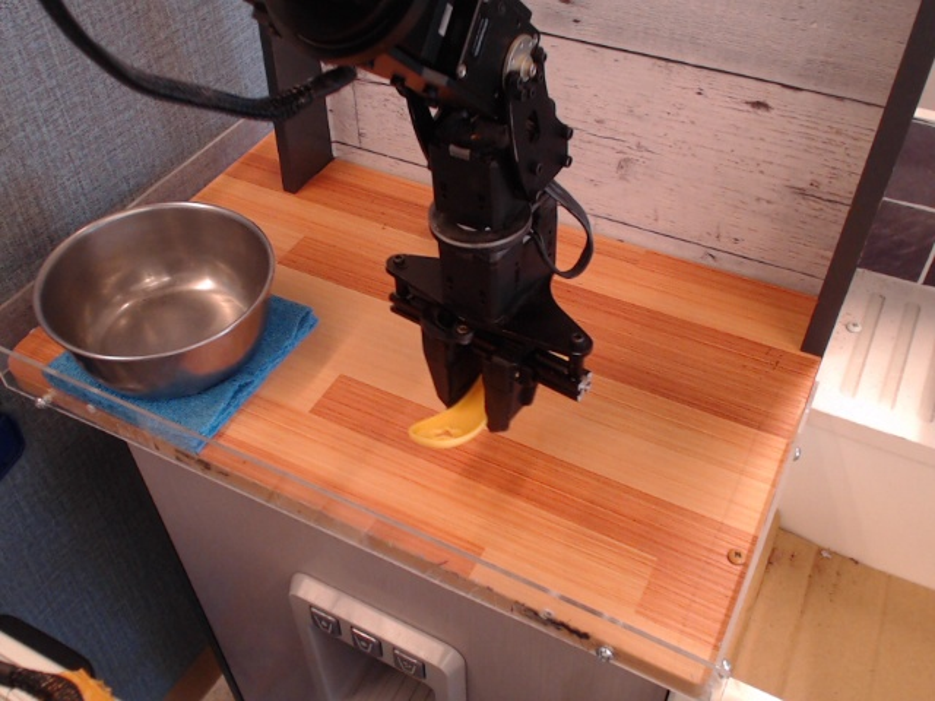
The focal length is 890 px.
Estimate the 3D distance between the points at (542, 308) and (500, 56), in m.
0.121
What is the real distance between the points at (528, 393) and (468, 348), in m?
0.035
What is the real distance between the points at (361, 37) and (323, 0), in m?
0.016
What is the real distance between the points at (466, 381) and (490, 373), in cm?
4.6
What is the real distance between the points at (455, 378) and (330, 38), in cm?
21.4
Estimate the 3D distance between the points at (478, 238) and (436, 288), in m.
0.054
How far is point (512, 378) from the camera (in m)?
0.369
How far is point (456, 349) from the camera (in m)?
0.398
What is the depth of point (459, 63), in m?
0.257
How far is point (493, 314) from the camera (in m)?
0.355
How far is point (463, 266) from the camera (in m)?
0.347
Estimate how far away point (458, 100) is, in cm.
26.5
